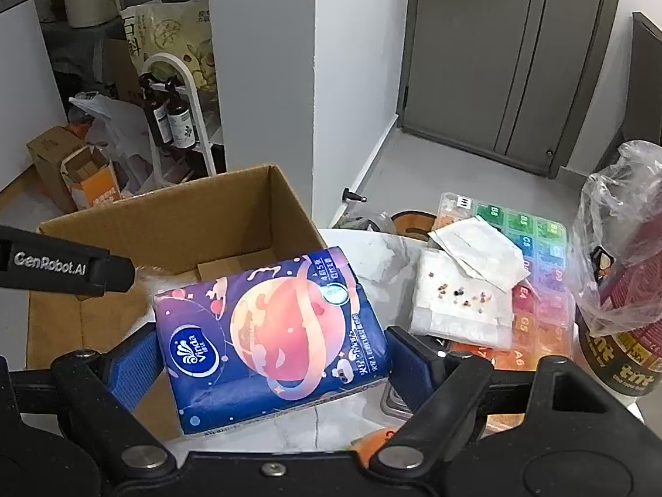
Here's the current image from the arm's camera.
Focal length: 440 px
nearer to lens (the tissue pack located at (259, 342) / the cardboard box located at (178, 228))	the tissue pack
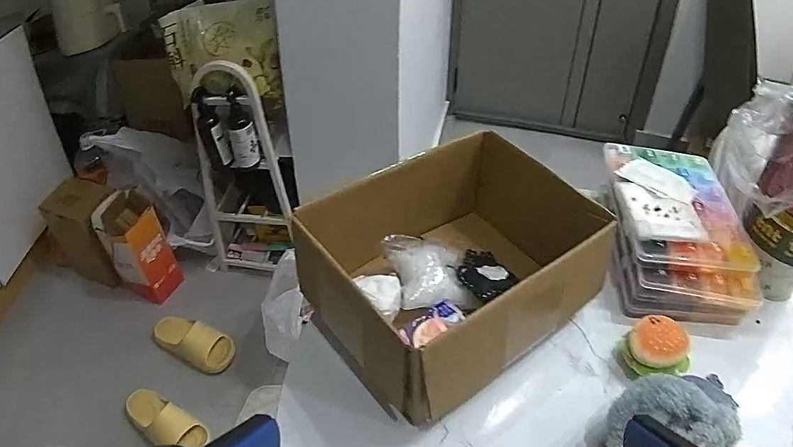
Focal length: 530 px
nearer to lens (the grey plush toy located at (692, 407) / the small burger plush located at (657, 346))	the grey plush toy
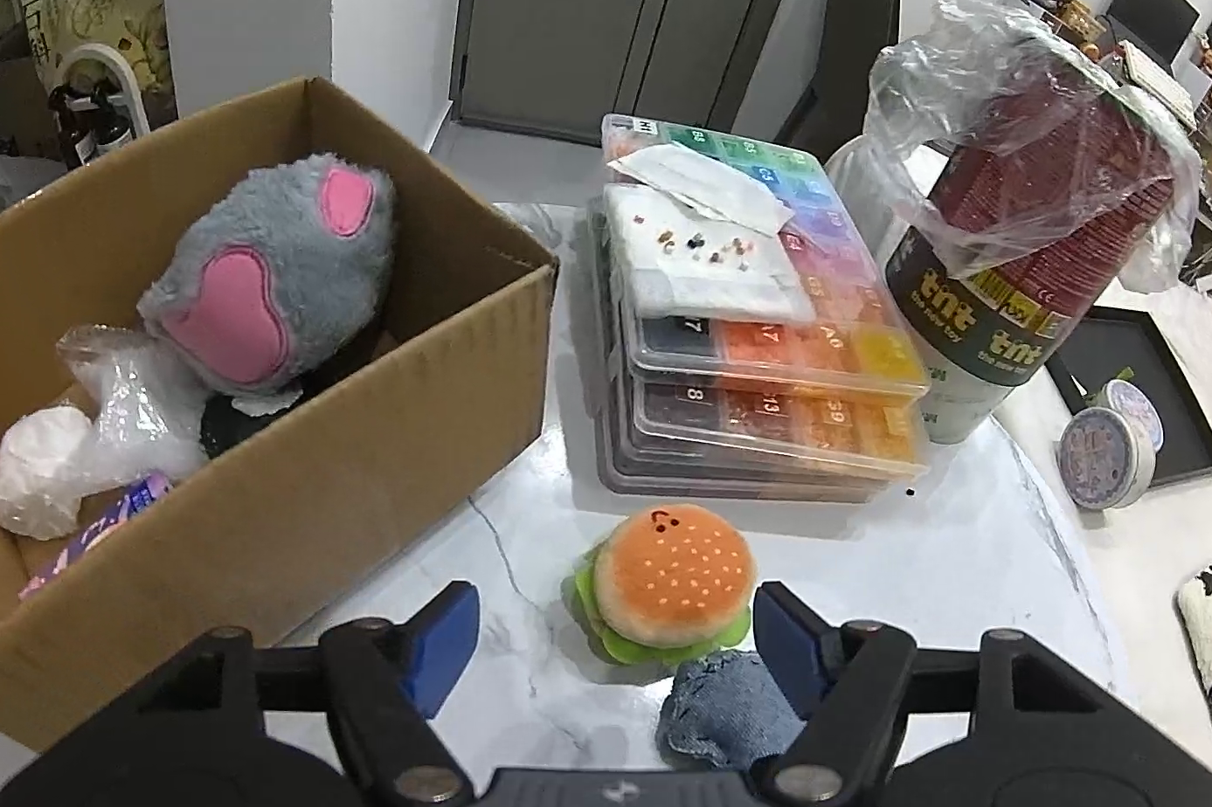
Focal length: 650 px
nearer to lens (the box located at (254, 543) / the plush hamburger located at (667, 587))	the box
